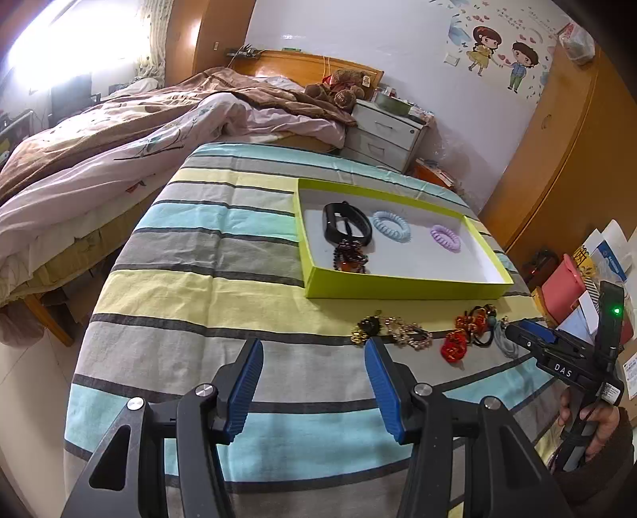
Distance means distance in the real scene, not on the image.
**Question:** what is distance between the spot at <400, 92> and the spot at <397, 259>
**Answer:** 1697 mm

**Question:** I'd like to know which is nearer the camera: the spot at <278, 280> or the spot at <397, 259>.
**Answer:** the spot at <278, 280>

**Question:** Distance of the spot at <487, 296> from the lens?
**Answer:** 253 mm

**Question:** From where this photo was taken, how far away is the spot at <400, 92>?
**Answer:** 1260 mm

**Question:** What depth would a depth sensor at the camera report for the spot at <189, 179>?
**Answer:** 274 mm

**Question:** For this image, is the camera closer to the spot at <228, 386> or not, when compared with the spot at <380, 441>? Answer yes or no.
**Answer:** yes

